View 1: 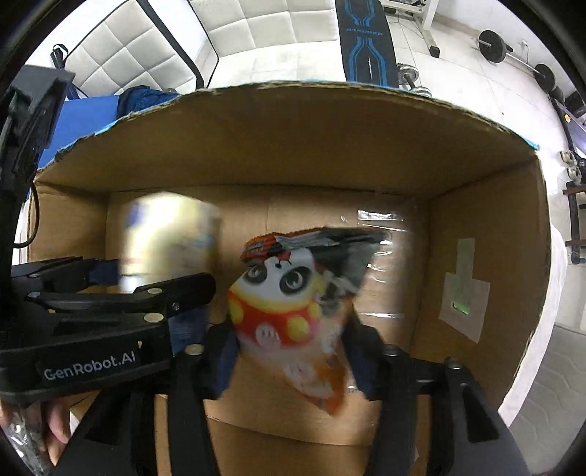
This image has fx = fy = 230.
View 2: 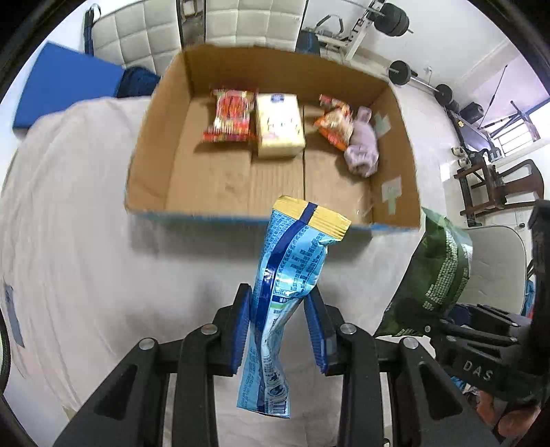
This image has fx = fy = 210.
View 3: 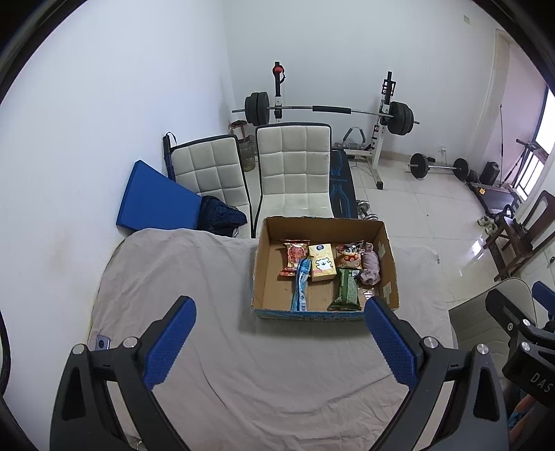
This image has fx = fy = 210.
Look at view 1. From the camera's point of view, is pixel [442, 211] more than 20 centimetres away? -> No.
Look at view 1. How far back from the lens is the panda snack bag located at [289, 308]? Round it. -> Approx. 9 centimetres.
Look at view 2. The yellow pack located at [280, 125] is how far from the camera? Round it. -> Approx. 27 centimetres.
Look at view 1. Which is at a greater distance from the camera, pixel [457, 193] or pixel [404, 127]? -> Pixel [457, 193].
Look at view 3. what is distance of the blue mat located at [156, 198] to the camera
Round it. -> Approx. 81 centimetres.
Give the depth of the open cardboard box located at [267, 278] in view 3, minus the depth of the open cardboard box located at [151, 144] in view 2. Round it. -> 39 centimetres.
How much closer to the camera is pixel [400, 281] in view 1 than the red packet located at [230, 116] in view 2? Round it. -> 12 centimetres.
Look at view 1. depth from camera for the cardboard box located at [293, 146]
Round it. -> Approx. 9 centimetres.
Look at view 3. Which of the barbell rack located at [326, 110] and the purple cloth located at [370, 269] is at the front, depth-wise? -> The purple cloth.
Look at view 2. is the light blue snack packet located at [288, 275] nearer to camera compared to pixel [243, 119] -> Yes.
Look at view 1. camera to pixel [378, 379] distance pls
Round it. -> Approx. 6 centimetres.
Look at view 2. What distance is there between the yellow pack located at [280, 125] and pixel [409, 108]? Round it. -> Approx. 197 centimetres.
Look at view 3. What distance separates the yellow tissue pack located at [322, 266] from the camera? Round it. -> Approx. 54 centimetres.
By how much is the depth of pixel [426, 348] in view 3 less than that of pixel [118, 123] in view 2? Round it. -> 20 centimetres.
